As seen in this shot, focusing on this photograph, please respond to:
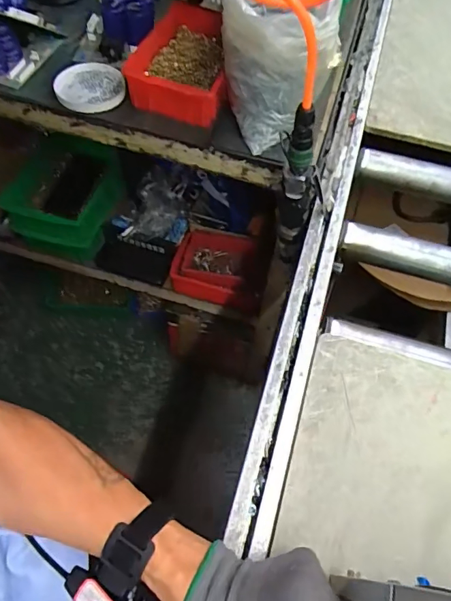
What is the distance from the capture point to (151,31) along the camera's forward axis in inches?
26.28

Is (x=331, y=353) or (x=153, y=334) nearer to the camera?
(x=331, y=353)

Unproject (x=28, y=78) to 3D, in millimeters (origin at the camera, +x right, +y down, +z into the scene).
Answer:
(-290, -328, 655)

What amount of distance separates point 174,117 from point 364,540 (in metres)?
0.563

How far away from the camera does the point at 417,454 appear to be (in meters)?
0.431

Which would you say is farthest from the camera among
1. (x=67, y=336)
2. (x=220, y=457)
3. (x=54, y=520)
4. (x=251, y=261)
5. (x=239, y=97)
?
(x=67, y=336)

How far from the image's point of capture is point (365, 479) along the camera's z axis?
1.372 ft

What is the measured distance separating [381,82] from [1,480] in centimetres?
75.5

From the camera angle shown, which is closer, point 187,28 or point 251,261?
point 187,28

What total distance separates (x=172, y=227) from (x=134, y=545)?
0.722 m

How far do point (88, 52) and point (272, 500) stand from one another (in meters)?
0.672

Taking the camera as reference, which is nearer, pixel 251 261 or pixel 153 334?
pixel 251 261

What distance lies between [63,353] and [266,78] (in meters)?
0.981

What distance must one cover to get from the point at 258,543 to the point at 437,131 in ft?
2.041

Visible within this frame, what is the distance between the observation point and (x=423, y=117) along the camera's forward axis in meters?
0.684

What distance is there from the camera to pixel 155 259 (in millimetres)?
979

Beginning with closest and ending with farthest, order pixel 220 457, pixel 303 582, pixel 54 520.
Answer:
pixel 303 582
pixel 54 520
pixel 220 457

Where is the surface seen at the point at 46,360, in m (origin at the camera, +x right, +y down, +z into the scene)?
(-0.515, 0.172, 1.278)

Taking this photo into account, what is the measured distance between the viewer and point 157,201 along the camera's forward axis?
97.6 centimetres

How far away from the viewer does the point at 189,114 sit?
0.618m

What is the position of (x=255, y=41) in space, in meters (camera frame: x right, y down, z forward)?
(0.034, -0.301, 0.516)

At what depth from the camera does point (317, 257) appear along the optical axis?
1.825 ft

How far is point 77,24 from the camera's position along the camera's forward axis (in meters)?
0.729
